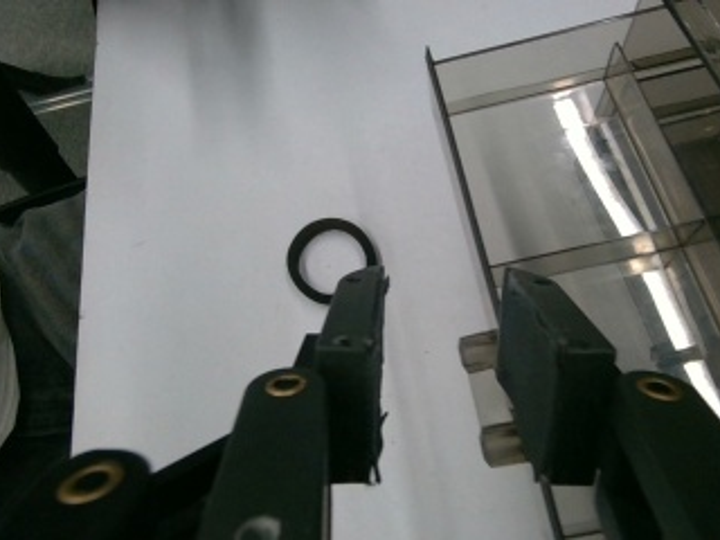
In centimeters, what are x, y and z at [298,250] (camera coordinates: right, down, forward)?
(-3.1, -1.0, 25.1)

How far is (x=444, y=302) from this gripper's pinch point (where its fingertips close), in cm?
12.1

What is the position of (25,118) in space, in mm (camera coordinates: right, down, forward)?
(-331, -151, 506)

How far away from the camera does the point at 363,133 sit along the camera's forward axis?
11.02 inches

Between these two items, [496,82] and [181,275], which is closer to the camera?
[496,82]

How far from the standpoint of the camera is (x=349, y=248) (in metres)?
0.251

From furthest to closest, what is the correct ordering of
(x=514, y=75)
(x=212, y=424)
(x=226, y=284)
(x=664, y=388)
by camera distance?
(x=226, y=284) → (x=212, y=424) → (x=514, y=75) → (x=664, y=388)

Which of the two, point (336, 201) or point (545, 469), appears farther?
point (336, 201)

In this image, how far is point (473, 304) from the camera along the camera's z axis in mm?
227

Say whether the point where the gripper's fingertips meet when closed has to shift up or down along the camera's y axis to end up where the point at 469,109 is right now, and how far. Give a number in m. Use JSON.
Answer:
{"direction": "up", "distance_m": 0.068}

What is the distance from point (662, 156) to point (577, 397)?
13.6 cm

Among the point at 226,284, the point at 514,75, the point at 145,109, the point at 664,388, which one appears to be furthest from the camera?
the point at 145,109

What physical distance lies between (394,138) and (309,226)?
0.236ft

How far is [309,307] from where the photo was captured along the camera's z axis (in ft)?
0.794

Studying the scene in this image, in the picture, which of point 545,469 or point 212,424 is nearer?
point 545,469

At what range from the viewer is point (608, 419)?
0.068 metres

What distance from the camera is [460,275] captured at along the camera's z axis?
9.21 inches

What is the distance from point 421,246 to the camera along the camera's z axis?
0.244 metres

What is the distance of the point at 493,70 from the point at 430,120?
0.109 metres

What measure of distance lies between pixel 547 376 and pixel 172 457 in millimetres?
201

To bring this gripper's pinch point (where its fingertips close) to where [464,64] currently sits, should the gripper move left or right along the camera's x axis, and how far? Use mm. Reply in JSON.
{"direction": "right", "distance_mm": 19}

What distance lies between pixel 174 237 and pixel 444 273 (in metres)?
0.148

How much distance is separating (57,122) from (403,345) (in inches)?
55.49

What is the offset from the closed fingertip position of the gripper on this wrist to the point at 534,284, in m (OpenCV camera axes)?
(0.016, -0.004, -0.022)

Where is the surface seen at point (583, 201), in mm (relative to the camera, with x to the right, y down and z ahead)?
(112, -34, 238)

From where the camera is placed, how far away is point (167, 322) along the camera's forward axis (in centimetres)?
25.3

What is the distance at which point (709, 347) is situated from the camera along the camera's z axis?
0.537ft
